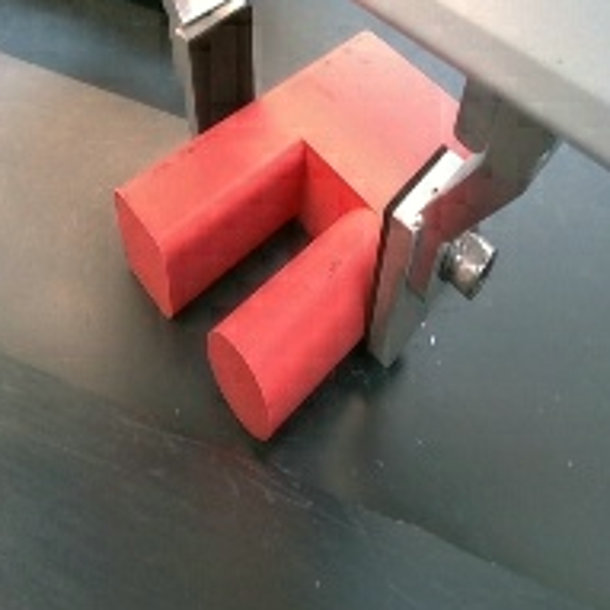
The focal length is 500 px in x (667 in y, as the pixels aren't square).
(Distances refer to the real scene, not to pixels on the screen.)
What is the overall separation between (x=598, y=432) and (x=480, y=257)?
0.062 metres

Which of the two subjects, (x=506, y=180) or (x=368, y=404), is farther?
(x=368, y=404)

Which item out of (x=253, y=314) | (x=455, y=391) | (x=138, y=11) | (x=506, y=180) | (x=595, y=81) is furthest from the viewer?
(x=138, y=11)

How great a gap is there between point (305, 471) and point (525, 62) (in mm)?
84

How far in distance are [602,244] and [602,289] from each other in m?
0.017

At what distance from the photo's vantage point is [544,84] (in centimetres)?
6.9

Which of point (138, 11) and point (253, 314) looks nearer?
point (253, 314)

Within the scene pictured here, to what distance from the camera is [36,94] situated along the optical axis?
17.4cm

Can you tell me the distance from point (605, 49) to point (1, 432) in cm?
10.5

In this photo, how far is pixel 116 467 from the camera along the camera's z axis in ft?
0.299

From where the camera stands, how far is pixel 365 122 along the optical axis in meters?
0.155

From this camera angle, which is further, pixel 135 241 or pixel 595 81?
pixel 135 241

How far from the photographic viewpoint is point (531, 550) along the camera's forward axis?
124 millimetres

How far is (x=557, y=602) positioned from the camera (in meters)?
0.104

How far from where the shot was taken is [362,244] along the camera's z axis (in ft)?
0.434

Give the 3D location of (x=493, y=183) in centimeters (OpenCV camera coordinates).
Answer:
(3.7, -1.8, 10.1)

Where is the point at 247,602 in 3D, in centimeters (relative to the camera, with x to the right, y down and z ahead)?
(-0.9, 3.4, 7.3)

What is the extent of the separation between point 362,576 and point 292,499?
0.020m

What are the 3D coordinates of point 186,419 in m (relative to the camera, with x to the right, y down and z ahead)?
(-0.031, 0.022, 0.126)

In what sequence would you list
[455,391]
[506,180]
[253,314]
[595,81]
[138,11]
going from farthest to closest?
[138,11] > [455,391] > [253,314] > [506,180] > [595,81]

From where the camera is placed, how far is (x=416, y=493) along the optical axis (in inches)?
4.98

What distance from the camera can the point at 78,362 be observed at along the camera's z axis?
129 mm

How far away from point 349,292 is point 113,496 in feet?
0.225
